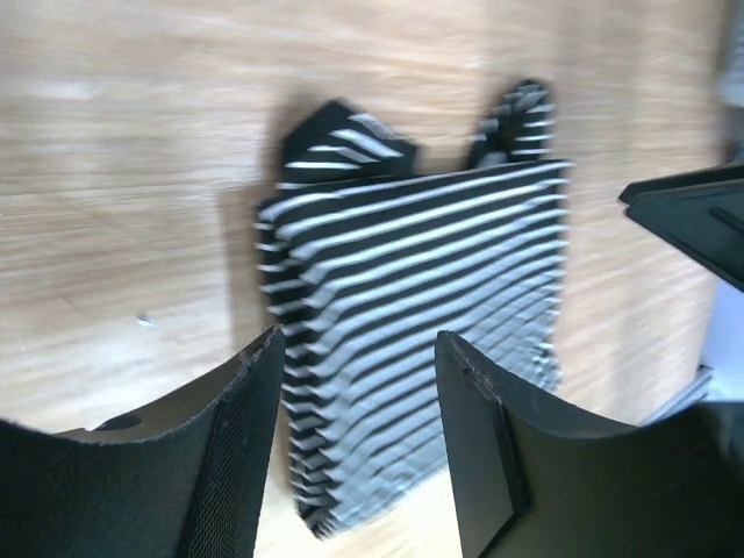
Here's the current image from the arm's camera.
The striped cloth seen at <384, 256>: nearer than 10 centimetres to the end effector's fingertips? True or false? True
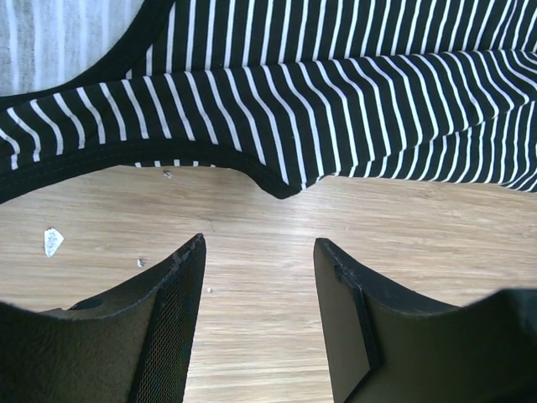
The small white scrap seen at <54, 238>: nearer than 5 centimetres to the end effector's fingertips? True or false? False
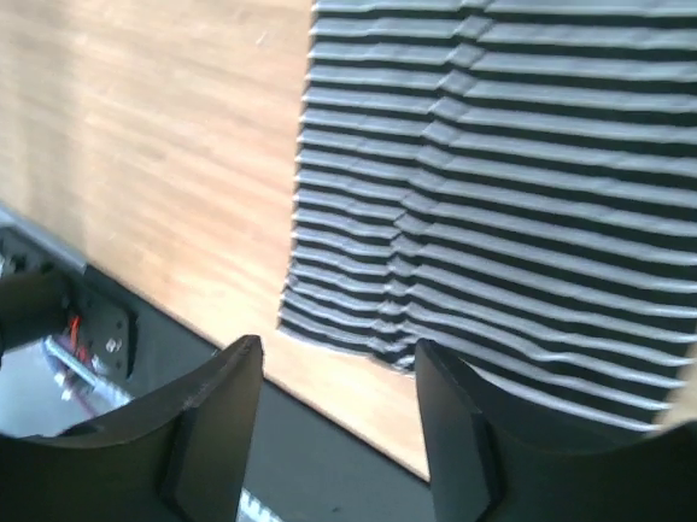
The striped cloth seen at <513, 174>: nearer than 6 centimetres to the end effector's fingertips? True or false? False
